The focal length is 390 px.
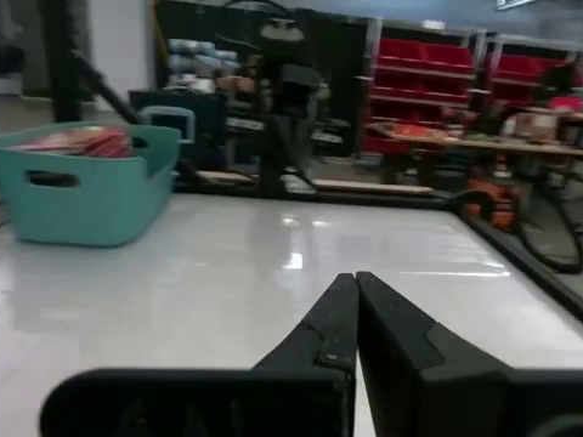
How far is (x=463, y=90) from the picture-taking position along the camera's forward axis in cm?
391.8

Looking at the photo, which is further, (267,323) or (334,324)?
(267,323)

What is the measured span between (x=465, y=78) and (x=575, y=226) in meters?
1.863

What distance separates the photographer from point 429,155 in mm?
3047

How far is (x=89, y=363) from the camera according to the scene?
323mm

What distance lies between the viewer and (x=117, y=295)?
415 mm

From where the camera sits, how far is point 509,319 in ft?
1.370

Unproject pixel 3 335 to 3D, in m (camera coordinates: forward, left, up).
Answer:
(0.346, 0.246, -0.100)

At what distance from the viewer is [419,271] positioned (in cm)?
51.3

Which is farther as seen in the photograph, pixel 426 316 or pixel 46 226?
pixel 46 226

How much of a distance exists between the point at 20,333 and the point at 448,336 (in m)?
0.395

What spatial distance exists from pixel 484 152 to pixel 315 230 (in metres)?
2.850

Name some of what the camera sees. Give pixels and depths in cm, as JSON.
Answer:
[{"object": "basket", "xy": [83, 188], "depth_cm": 46.4}]

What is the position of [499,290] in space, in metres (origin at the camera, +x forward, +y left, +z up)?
(0.477, -0.262, -0.091)

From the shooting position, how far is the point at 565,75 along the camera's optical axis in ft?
12.225

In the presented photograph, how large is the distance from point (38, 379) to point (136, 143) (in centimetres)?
48.0

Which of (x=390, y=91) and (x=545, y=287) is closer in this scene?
(x=545, y=287)

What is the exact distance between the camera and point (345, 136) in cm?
59.9
